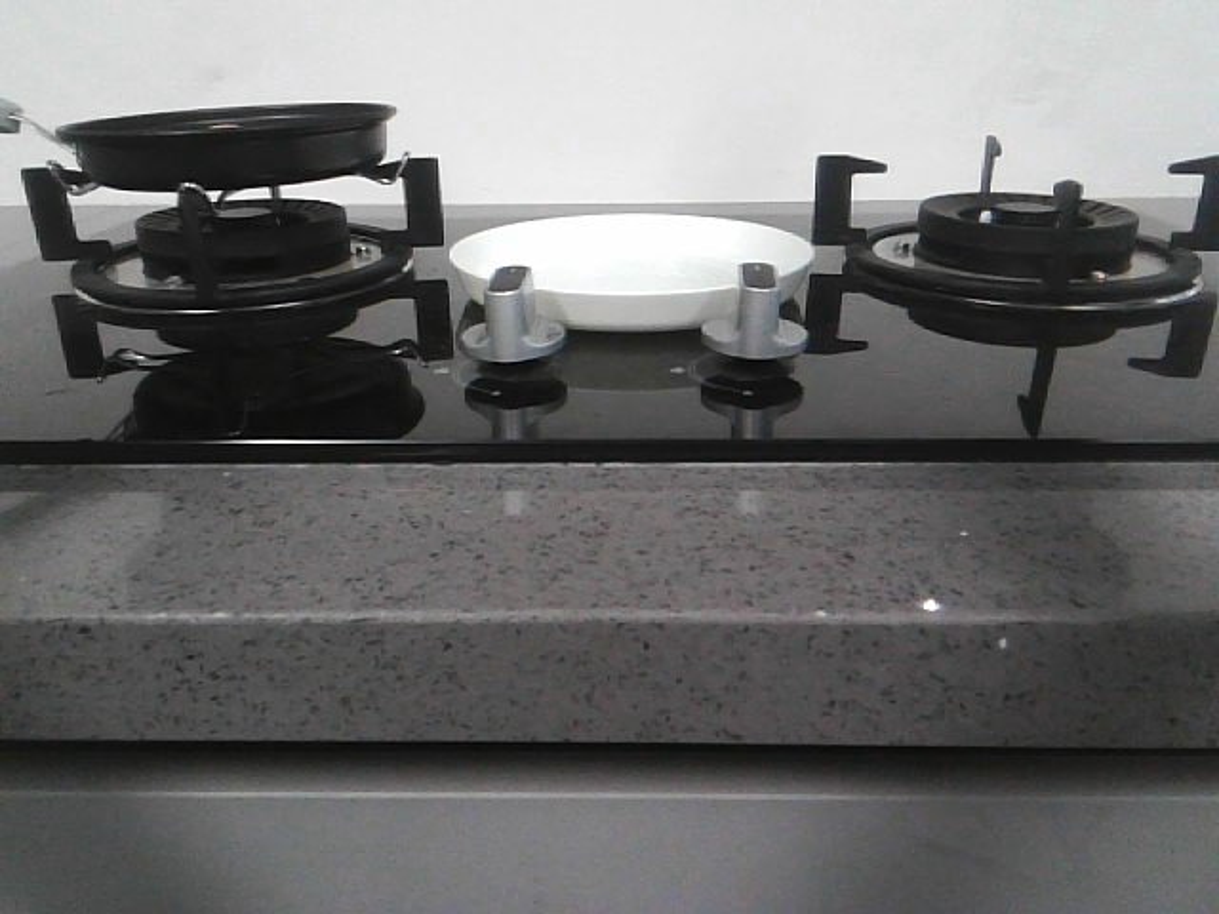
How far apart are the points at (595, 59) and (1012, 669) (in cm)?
64.1
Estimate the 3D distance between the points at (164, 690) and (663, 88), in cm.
64.0
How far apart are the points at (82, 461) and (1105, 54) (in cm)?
77.8
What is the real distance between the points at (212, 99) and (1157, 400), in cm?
85.3
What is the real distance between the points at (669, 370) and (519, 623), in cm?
19.9
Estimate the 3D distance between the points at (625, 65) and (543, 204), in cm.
12.7
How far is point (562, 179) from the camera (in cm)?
78.2
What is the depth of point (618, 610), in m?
0.23
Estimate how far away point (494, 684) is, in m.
0.24
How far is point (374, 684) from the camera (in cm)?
24.2
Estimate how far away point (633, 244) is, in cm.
56.1
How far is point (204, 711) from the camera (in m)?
0.25
